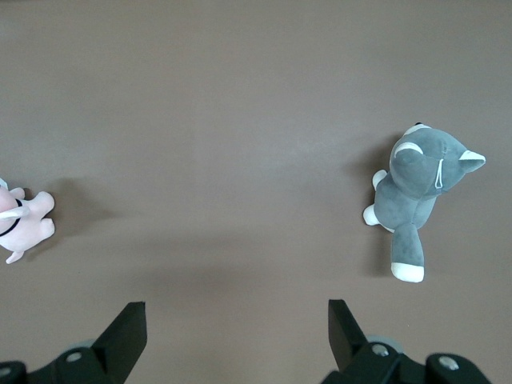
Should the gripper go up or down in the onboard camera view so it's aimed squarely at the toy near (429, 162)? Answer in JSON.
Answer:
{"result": "up"}
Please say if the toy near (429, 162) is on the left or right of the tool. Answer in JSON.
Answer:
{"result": "right"}
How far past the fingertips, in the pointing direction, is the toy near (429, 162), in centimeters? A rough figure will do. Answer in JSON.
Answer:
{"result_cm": 32}
